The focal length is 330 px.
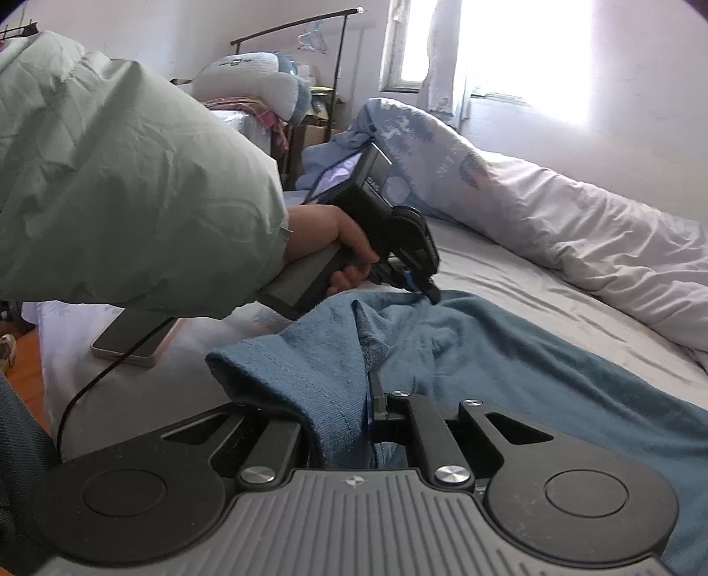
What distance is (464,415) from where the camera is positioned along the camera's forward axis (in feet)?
0.27

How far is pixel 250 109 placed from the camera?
43.52 inches

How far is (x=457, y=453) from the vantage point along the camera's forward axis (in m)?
0.06

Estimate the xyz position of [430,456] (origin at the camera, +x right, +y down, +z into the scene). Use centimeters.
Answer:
(1.6, 3.3, 6.3)

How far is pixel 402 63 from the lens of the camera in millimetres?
1353

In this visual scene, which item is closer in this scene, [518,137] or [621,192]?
[621,192]

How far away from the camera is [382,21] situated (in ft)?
4.15

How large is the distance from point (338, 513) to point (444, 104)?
141.3cm

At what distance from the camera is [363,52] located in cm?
139.4

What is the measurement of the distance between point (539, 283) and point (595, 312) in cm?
12.8

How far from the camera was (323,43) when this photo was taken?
1.42m

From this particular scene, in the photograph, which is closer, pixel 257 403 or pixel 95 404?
pixel 257 403

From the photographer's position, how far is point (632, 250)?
1.897 ft

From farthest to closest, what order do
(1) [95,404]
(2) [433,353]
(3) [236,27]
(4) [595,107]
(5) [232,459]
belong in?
1. (3) [236,27]
2. (4) [595,107]
3. (2) [433,353]
4. (1) [95,404]
5. (5) [232,459]

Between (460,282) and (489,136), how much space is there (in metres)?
1.04

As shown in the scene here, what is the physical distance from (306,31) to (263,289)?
1841 millimetres

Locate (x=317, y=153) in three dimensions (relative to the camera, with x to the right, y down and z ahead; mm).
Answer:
(-137, -556, 1176)

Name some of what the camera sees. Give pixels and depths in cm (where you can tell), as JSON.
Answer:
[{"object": "pale green sleeve", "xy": [111, 177]}, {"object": "phone", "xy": [133, 339], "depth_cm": 25.9}, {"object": "blue T-shirt", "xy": [509, 355], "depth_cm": 30.8}]
